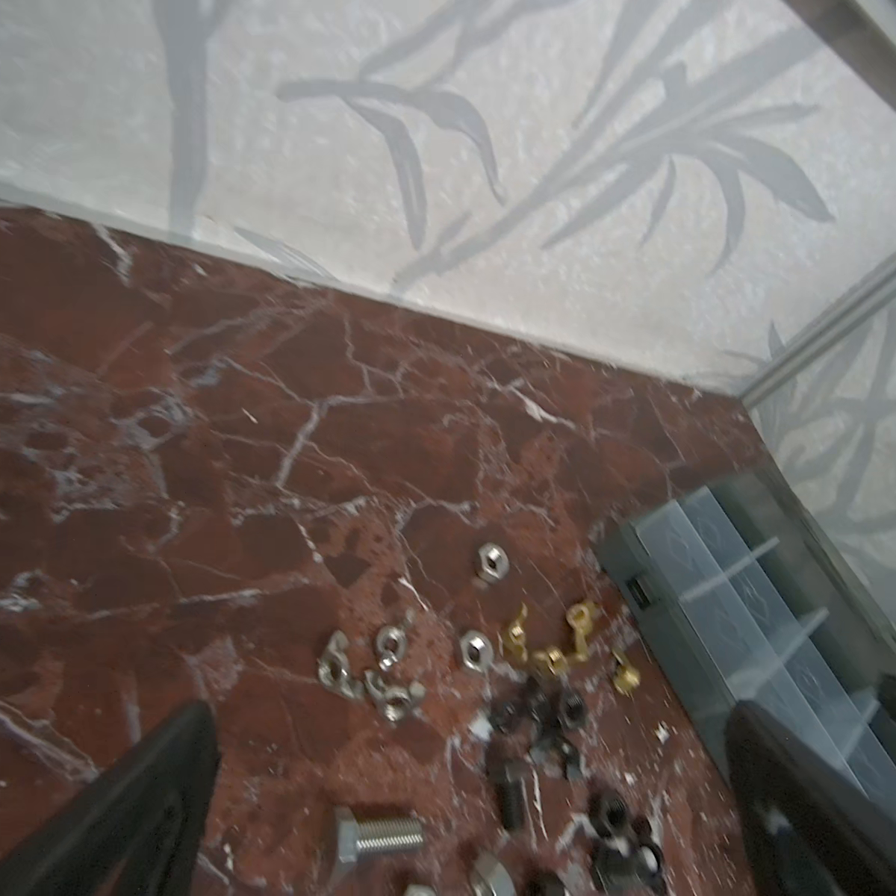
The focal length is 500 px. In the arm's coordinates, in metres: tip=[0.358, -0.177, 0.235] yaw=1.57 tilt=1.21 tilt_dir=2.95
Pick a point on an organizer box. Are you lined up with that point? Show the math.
Organizer box: pixel (655, 598)
Where the gripper would land, going straight down: (258, 840)
Offset right in the image ≈ 0.265 m
Offset up in the image ≈ 0.152 m
Image right, in the arm's axes = (cos(yaw), sin(yaw)) = (cos(1.57), sin(1.57)) = (0.001, 1.000)
Image up, in the arm's axes = (-sin(yaw), cos(yaw)) = (-1.000, 0.001)
Move = offset right × image right + offset up × image up = 0.265 × (0.001, 1.000) + 0.152 × (-1.000, 0.001) = (-0.152, 0.265) m
New position = tip + move = (0.358, -0.177) + (-0.152, 0.265) = (0.206, 0.088) m
Length of the move = √((-0.152)² + 0.265²) = 0.305 m
Lined up (within 0.02 m)? 0.305 ≥ 0.02, so no
